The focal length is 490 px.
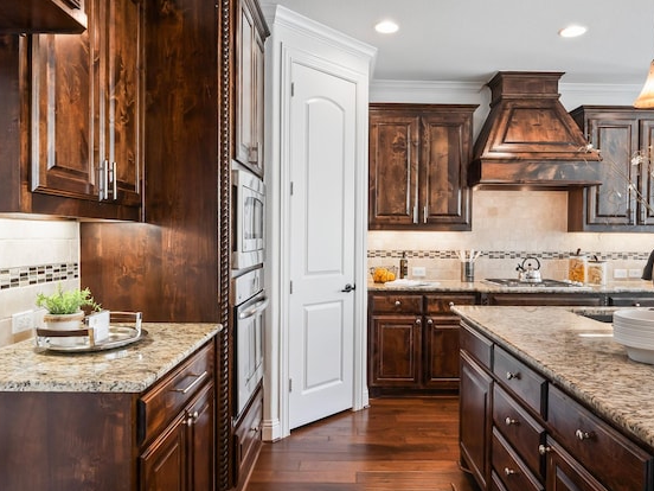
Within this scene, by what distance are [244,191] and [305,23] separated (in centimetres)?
141

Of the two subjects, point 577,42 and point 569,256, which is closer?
point 577,42

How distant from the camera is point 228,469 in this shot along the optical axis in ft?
7.56

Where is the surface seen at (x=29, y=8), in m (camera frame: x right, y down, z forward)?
(-0.76, -0.61, 1.30)

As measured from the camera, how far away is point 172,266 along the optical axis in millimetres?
2220

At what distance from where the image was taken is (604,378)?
1379mm

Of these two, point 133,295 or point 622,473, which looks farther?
point 133,295

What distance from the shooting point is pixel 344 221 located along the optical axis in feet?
11.7

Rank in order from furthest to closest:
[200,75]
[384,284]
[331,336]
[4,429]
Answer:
[384,284] > [331,336] > [200,75] > [4,429]

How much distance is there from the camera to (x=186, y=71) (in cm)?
219

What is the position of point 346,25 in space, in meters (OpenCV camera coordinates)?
(0.13, -1.49, 3.34)

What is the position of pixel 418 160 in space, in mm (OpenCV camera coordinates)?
(800, -737, 4269)

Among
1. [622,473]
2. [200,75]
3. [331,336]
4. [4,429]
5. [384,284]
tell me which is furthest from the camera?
[384,284]

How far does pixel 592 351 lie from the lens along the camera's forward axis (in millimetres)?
1702

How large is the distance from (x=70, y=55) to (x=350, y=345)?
2625 mm

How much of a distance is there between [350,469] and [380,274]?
1.81 m

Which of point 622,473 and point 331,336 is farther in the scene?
point 331,336

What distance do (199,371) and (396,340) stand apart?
7.52 ft

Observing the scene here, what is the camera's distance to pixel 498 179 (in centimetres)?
404

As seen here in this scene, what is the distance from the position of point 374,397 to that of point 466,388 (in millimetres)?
1545

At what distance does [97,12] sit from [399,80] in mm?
3162

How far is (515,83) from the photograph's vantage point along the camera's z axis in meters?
4.18

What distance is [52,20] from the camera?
1.38 metres
